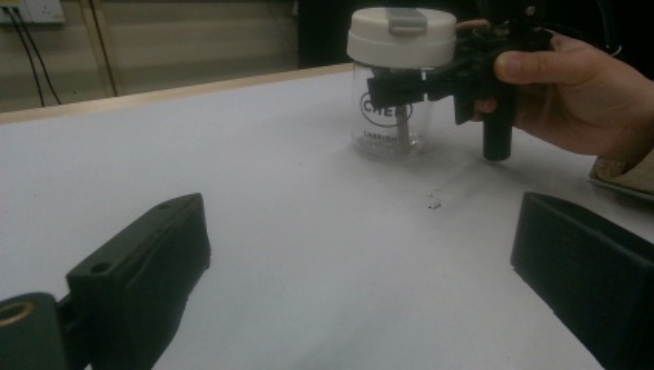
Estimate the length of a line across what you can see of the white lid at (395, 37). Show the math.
Actual size ≈ 7.9 cm
Opposite edges: (349, 37), (455, 37)
Apparent size = 455 - 349 = 106 px
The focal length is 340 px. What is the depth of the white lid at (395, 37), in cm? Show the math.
Distance from the camera = focal length * actual size / apparent size = 340 * 7.9 / 106 = 25.3 cm
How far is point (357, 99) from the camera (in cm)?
28.1
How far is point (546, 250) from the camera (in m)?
0.08
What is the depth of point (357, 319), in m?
0.17
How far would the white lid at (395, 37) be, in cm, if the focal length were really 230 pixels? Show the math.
Distance from the camera = focal length * actual size / apparent size = 230 * 7.9 / 106 = 17.1 cm
